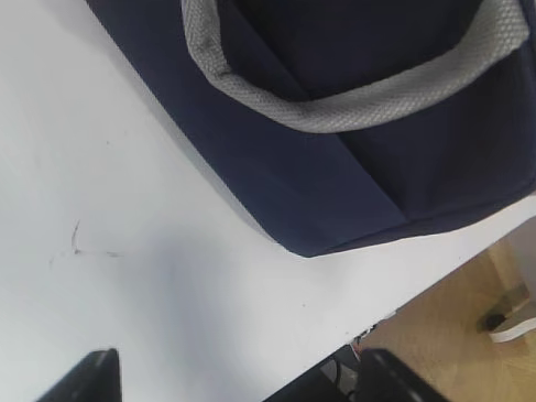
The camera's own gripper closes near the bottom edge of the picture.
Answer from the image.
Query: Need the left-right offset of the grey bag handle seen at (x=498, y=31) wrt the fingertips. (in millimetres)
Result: 75 mm right
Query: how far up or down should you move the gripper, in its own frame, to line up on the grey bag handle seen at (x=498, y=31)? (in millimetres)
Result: 74 mm up
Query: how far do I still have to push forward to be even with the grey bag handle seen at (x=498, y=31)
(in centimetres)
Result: Approximately 7.1 cm
